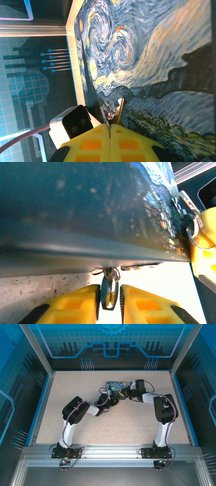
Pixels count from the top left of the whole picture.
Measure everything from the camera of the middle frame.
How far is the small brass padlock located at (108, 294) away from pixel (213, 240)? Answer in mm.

61

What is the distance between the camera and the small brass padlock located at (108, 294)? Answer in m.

0.075

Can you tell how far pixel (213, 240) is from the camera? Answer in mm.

64

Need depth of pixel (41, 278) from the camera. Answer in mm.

83

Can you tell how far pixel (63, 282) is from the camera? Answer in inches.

3.7

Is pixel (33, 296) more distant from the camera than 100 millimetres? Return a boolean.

False

